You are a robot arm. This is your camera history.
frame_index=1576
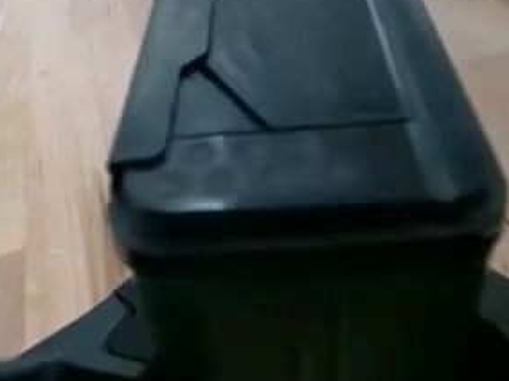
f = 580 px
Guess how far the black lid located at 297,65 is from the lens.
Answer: 6.2 cm
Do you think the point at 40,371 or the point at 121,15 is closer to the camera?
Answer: The point at 40,371
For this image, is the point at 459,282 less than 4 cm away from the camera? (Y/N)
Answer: N
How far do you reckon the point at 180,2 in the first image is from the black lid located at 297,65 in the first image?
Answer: 2.0 cm
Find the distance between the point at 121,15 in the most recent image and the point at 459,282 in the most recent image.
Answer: 23.2 cm
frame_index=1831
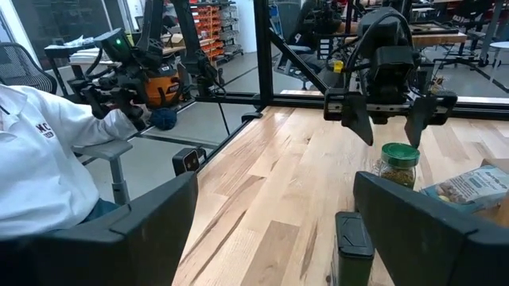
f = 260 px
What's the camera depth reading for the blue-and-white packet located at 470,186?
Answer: 37.1 cm
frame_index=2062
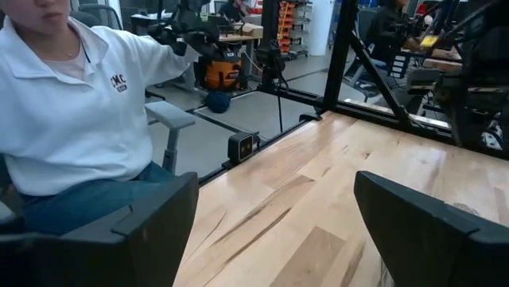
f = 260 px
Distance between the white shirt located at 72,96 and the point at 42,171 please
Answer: 15.4 cm
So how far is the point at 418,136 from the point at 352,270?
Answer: 53.6 cm
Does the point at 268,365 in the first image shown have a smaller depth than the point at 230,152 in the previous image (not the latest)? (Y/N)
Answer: Y
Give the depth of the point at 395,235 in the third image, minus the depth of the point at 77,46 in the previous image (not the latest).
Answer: -325.2 cm
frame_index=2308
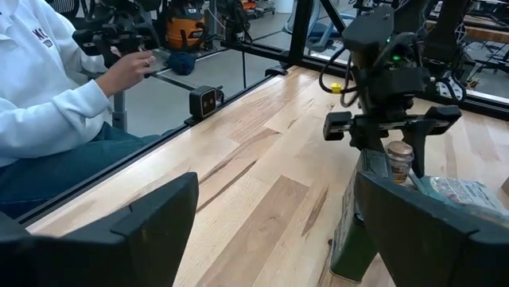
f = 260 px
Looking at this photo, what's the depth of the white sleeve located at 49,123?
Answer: 48.0 cm
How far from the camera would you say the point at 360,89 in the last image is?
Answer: 35.9 cm
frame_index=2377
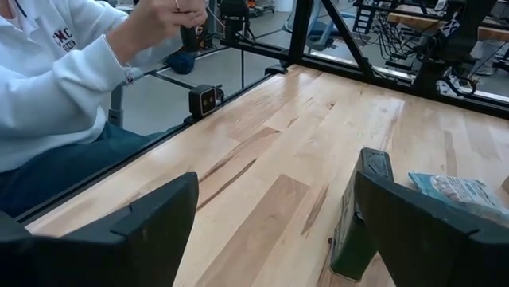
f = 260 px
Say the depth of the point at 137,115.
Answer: 216.0 cm
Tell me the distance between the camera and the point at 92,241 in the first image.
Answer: 16.0 cm
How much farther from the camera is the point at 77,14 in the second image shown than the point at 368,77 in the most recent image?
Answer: 303.2 cm
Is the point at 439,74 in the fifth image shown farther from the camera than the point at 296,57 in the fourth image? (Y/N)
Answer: N
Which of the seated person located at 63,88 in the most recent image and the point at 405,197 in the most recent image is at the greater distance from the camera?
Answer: The seated person located at 63,88 in the most recent image
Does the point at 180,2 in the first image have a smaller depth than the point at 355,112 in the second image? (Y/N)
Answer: Y
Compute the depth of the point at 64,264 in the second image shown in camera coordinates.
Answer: 4.1 cm
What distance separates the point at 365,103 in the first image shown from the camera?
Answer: 5.7 cm
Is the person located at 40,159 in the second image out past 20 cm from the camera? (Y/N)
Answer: Y
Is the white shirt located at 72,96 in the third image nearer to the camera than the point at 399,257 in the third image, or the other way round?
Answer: The point at 399,257 in the third image
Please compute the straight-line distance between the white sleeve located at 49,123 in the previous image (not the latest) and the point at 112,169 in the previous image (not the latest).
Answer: 22.4 cm
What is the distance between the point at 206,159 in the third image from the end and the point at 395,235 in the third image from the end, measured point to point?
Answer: 214.3 cm
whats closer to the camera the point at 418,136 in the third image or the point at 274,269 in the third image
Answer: The point at 274,269 in the third image
